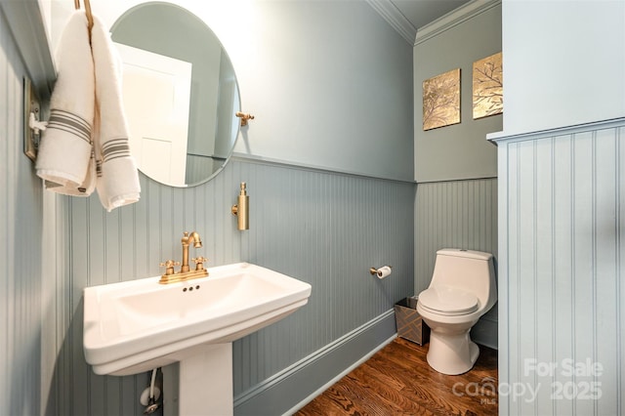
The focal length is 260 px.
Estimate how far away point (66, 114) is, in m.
0.537
